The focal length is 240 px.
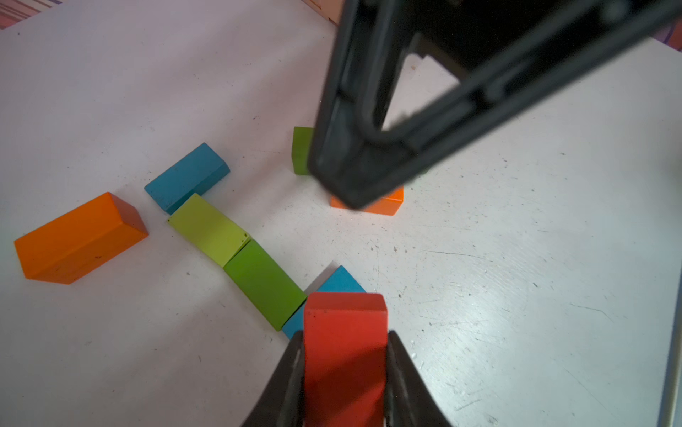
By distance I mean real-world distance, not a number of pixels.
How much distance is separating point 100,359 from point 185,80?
0.814ft

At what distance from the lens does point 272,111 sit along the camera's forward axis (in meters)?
0.252

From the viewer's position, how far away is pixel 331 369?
0.084 m

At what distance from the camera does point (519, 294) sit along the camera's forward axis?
0.201m

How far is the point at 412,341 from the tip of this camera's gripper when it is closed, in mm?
110

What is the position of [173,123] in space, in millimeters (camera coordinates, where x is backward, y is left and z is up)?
(-237, 168, 81)

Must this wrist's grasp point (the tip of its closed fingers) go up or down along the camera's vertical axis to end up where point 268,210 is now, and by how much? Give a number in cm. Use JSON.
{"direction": "up", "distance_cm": 5.0}

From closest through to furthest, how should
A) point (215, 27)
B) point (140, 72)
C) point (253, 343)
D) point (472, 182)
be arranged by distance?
1. point (253, 343)
2. point (472, 182)
3. point (140, 72)
4. point (215, 27)

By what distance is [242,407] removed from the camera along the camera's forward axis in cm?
15.9

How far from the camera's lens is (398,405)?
70 millimetres

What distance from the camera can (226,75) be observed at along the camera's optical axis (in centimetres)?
26.7

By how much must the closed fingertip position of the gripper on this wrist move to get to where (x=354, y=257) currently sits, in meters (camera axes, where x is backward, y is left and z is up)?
(-0.106, -0.011, 0.013)

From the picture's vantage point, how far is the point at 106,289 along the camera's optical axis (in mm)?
178

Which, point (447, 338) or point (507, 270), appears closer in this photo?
point (447, 338)

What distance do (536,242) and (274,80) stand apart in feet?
1.013

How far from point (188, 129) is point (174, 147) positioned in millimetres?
22

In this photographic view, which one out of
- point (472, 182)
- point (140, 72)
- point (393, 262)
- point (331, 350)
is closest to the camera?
point (331, 350)

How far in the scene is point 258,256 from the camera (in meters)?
0.181

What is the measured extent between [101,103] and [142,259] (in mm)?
171

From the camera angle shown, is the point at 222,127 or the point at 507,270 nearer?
the point at 507,270

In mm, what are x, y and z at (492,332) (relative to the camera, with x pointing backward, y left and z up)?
(-188, -119, -91)

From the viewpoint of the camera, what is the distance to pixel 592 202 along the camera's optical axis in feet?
0.792

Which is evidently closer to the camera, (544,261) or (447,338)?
(447,338)

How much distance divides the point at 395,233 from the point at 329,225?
0.195 ft

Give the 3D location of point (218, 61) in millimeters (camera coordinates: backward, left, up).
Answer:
(-274, 142, 159)

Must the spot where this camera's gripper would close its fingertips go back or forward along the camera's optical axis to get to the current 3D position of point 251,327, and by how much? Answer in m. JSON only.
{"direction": "forward", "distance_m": 0.081}

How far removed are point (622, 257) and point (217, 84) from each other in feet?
1.424
